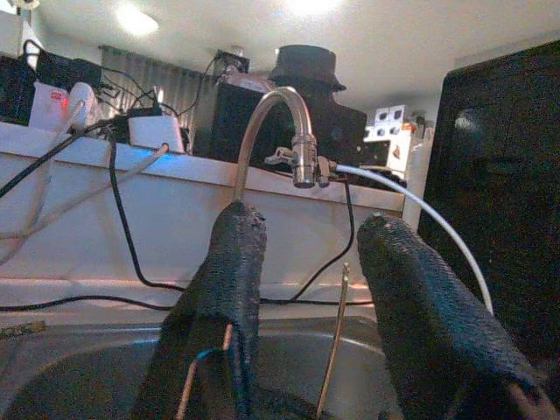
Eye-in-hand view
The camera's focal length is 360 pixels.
1. How far off is the surface at <462, 300> from whoever took this picture?
Options: 1.4 inches | 2.6 inches | 0.7 inches
2.6 inches
2. If I drew a straight line from the surface at <542, 222> to the surface at <360, 306>, how long would it be?
Options: 23.1 inches | 13.4 inches
13.4 inches
3. I want to know how far the surface at <542, 222> is from the camera.
Options: 29.4 inches | 17.3 inches | 49.8 inches | 84.6 inches
17.3 inches
4. Tell me the distance from the viewpoint to the surface at <94, 233>.
Options: 18.5 inches | 58.6 inches | 32.9 inches
18.5 inches
5. which is deeper the surface at <455, 308> or the surface at <444, 142>
Options: the surface at <455, 308> | the surface at <444, 142>
the surface at <444, 142>
6. How far into the scene is the surface at <490, 226>, counting from the camera?
Options: 19.5 inches | 38.7 inches | 5.0 inches | 9.8 inches
19.5 inches
7. what depth is the surface at <360, 306> at
Options: 14.8 inches | 26.6 inches
26.6 inches
